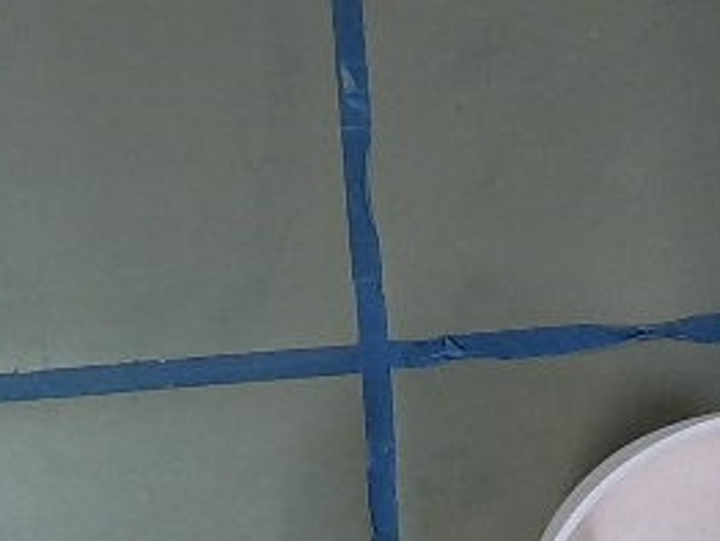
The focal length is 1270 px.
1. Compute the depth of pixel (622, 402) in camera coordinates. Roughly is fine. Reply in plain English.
The photo places pixel (622, 402) at a depth of 44cm.
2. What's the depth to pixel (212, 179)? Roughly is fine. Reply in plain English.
The camera sees pixel (212, 179) at a depth of 42cm.
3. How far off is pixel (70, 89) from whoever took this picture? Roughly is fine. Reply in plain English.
Measured from the camera, pixel (70, 89) is 42cm away.
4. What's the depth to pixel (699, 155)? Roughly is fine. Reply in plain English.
From where the picture was taken, pixel (699, 155) is about 43cm away.
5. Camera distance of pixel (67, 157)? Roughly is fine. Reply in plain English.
The distance between the lens and pixel (67, 157) is 42cm.
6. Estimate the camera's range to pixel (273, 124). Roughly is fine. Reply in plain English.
Pixel (273, 124) sits 42cm from the camera.
